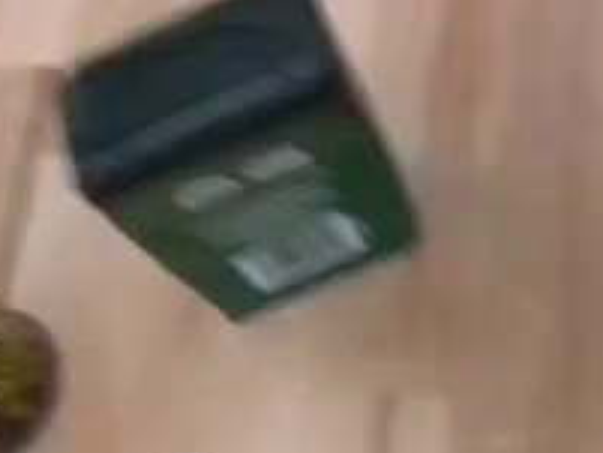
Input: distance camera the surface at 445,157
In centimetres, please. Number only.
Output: 26.2
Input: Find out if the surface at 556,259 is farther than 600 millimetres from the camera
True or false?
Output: False.
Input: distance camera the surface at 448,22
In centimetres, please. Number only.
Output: 27.8
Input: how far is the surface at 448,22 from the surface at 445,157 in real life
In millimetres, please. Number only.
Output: 42
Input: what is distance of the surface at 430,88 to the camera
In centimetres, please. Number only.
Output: 27.1
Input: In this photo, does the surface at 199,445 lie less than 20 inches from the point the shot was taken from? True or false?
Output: True.
